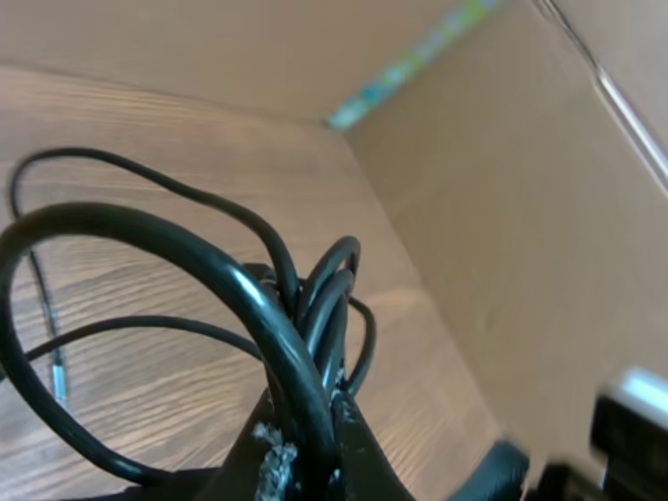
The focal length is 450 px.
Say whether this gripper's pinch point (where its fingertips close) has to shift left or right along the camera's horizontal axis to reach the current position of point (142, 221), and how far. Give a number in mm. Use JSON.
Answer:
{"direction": "left", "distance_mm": 29}

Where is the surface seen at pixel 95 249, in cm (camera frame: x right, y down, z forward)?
(-23.7, -0.1, 43.8)

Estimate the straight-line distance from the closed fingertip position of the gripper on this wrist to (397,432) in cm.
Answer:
59.6

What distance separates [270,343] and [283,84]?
2.423ft

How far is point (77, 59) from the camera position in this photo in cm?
51.0

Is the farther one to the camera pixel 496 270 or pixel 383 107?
pixel 383 107

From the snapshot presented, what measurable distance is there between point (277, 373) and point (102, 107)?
56.6 cm

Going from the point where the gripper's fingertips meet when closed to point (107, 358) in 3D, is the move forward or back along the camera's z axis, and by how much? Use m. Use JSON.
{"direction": "forward", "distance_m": 0.302}

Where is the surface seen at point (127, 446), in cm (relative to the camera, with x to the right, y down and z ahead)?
(-17.5, 16.5, 37.3)

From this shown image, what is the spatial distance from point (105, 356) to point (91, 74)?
353 mm

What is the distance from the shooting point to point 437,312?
2.989 ft

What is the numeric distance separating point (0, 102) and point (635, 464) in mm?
584

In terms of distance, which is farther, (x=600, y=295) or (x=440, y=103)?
(x=440, y=103)

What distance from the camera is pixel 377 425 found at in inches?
24.27

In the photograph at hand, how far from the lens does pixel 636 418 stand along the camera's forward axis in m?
0.213

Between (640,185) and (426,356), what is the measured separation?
1.415 feet

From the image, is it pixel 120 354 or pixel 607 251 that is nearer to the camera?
pixel 120 354

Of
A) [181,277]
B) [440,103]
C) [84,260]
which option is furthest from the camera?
[440,103]

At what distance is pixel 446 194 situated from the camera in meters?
0.883

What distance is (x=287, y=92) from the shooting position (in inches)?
30.64

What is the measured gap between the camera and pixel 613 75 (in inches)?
28.00

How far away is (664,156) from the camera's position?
68.8 cm

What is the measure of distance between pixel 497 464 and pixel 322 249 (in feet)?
1.630

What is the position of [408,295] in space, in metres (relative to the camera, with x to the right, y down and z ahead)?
(0.139, 0.085, 0.858)

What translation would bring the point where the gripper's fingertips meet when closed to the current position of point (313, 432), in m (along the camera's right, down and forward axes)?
(0.001, -0.003, -0.017)

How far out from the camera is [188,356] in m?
0.458

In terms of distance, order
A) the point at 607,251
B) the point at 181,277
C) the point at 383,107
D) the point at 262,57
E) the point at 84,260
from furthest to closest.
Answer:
the point at 383,107 → the point at 607,251 → the point at 262,57 → the point at 181,277 → the point at 84,260
